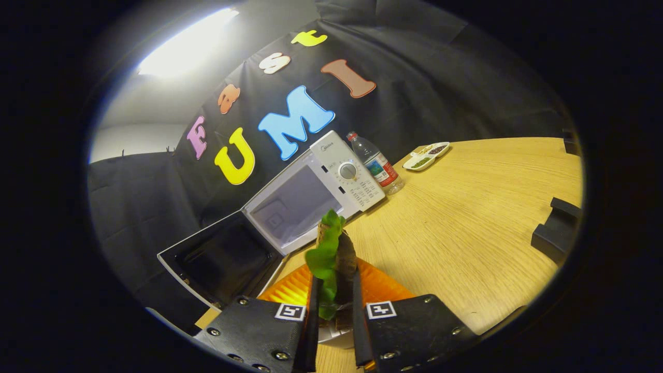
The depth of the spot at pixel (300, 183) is 477 mm.
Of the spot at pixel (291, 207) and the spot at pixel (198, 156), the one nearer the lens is the spot at pixel (291, 207).
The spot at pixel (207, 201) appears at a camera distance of 924 mm.
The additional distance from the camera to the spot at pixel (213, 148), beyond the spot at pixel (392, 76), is 257 mm.
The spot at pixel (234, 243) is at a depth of 391 mm.
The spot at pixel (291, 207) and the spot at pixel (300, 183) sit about 102 mm from each other.
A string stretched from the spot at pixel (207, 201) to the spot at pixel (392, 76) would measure 1396 mm.
